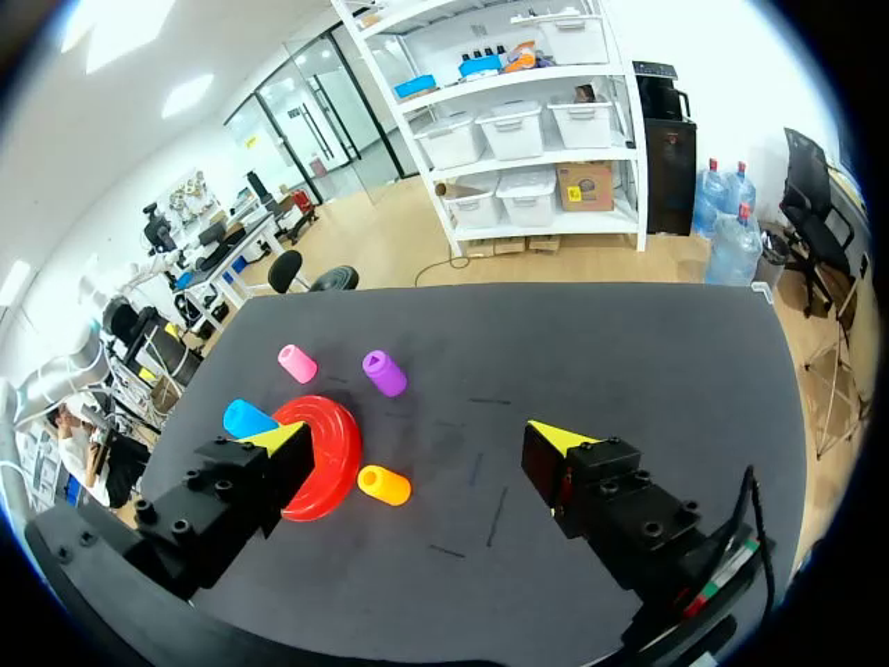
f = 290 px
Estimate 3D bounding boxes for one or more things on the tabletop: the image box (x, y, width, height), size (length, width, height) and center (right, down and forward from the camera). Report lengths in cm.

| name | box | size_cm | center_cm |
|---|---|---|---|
| orange plastic cup | [358, 466, 53, 40] | [3.0, 3.0, 5.0] | [-5.3, 14.7, 24.7] |
| purple plastic cup | [363, 350, 44, 47] | [3.4, 3.0, 5.1] | [-6.9, 5.1, 33.9] |

